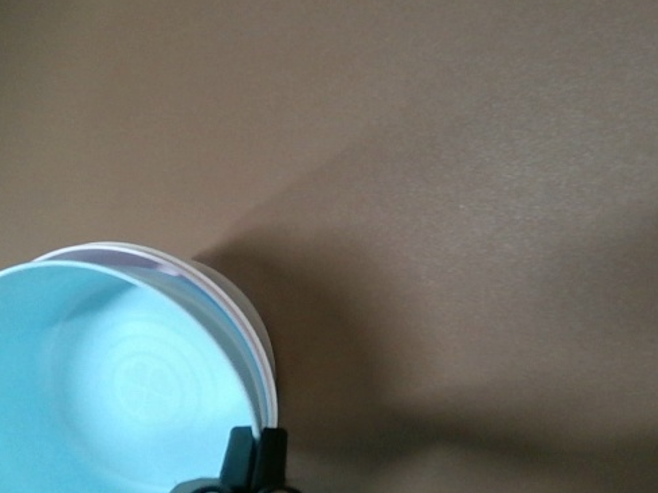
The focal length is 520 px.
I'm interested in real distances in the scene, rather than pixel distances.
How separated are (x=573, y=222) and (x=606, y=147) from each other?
0.022 meters

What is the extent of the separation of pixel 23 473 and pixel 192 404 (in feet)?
0.204

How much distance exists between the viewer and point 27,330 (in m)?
0.175

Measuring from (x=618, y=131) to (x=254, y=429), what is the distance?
0.429 feet

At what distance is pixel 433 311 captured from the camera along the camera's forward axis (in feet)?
0.595

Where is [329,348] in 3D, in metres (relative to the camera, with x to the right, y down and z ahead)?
(0.000, 0.040, 0.206)

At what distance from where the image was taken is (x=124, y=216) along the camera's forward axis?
0.271 meters

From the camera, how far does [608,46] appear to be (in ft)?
0.487

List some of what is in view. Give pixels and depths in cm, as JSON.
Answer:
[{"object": "pink bowl", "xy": [182, 272], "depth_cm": 16.9}, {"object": "white bowl", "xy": [262, 349], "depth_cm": 18.0}]

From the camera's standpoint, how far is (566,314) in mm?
158

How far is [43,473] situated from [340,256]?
134 mm

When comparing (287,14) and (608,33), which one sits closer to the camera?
(608,33)

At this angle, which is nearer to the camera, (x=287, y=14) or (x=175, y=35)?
(x=287, y=14)

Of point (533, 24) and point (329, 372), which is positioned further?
point (329, 372)

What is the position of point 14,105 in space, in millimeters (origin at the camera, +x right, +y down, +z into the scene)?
(-203, -91, 327)

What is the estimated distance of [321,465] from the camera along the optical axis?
211mm

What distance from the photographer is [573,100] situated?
154 mm

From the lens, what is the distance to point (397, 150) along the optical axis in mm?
185
